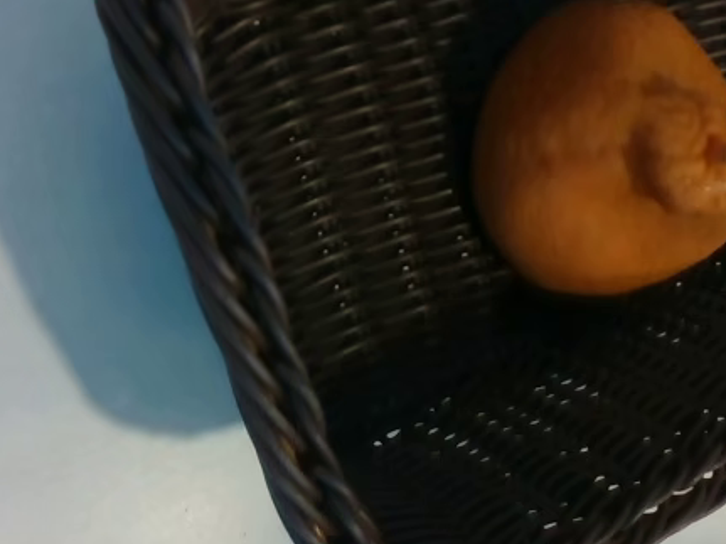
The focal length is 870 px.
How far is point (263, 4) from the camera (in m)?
0.217
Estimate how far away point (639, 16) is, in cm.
23.7
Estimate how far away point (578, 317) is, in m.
0.279
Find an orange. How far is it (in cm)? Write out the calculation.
Location: (608, 149)
Endpoints: (527, 36), (683, 270)
Size in pixels = √((683 - 527)² + (270 - 36)²) = 281 px
Physical size ≈ 7.9 cm
Depth = focal length × physical size / size in pixels = 870 × 7.9 / 281 = 24.5 cm
